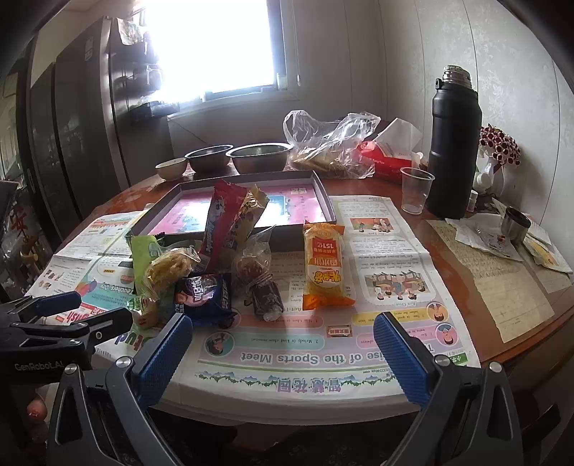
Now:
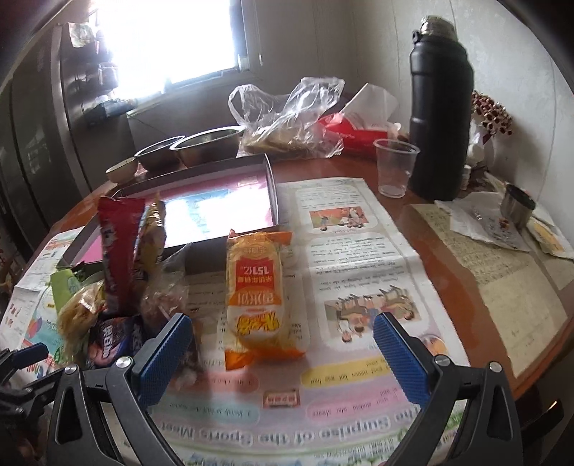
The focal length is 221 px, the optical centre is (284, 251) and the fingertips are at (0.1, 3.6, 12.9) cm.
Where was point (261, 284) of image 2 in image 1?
[328, 254]
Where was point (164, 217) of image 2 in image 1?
[264, 202]
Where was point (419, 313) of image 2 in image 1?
[428, 288]
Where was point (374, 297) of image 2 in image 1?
[398, 275]
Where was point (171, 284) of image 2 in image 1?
[261, 251]
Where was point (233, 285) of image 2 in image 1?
[310, 253]
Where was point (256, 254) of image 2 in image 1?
[324, 236]
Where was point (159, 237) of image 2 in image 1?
[256, 216]
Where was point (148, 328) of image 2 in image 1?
[236, 282]
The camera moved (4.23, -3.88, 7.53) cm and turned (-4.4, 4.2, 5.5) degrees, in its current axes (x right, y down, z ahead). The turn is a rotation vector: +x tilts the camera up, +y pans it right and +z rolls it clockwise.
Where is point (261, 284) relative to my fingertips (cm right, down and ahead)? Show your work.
Match in image 1: (328, 254)
Lens distortion: small
Without the rotation = (328, 254) rotated by (4.4, -4.2, -5.5) degrees = (311, 234)
Shift in x = 311 − 261 = 50 px
Pixels from centre = 311 − 284 = 27 px
Depth = (focal length × move right − pixels from centre × move ahead) ÷ shift = (221 × 4.23 − 27 × 7.53) ÷ 50 = (934.83 − 203.31) ÷ 50 = 731.52 ÷ 50 = 14.6 cm
Right of the camera = (x − centre x) × depth ÷ focal length = (261 − 284) × 14.6 ÷ 221 = -1.5 cm
Down from the camera = (y − centre y) × depth ÷ focal length = (284 − 251) × 14.6 ÷ 221 = 2.2 cm
From the fingertips = (right, down, depth) − fingertips = (-1.5, 2.2, 14.6) − (0.1, 3.6, 12.9) = (-1.6, -1.4, 1.7) cm
If I closed now, would that point be between the fingertips? no
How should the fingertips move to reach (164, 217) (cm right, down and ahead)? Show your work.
Match in image 1: (264, 202)
Lens distortion: too large to triangulate
Depth by eye ≈ 13.9 cm
Right of the camera ≈ -8.5 cm
Down from the camera ≈ -2.4 cm
From the fingertips = (right, down, depth) − fingertips = (-8.5, -2.4, 13.9) − (0.1, 3.6, 12.9) = (-8.6, -6.0, 1.0) cm
If I closed now, would that point be between the fingertips? no
